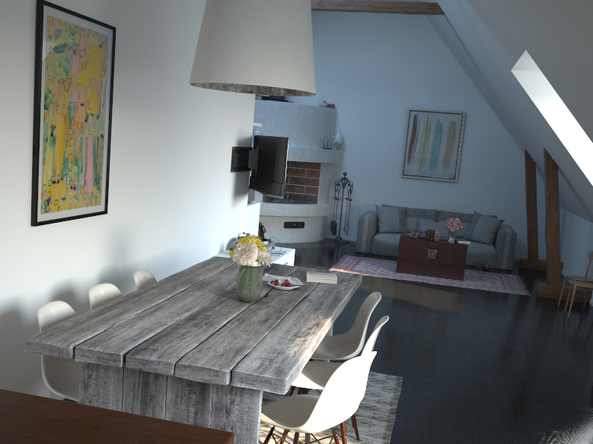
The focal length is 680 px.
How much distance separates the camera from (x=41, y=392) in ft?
12.7

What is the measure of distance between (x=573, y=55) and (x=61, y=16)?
312 centimetres

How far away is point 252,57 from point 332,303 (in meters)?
1.45

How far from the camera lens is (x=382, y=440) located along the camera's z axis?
3.92 meters

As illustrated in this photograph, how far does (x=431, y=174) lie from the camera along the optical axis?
11790 mm

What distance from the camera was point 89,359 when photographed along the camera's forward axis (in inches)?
108

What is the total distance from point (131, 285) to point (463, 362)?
9.09ft

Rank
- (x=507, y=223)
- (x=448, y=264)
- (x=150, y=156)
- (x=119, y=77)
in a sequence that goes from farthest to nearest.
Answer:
1. (x=507, y=223)
2. (x=448, y=264)
3. (x=150, y=156)
4. (x=119, y=77)

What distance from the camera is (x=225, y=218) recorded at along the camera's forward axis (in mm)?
6939

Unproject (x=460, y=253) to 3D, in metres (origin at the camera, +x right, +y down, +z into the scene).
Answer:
(2.23, 0.43, 9.23)

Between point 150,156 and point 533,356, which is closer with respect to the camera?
point 150,156

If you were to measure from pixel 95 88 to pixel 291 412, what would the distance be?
89.6 inches

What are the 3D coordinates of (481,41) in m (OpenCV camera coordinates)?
(2.04, -1.99, 7.62)

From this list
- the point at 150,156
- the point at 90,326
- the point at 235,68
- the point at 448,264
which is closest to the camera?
the point at 90,326

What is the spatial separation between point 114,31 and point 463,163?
8.46m

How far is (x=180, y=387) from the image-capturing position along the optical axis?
289cm

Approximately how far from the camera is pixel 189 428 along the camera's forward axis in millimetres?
1769

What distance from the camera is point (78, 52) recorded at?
12.7ft

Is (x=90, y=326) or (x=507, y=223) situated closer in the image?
(x=90, y=326)

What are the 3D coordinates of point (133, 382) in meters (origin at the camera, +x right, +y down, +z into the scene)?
(-0.72, 0.71, 2.94)

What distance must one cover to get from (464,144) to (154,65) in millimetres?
7782

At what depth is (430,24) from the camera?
11.6 meters

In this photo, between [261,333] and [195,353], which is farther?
[261,333]
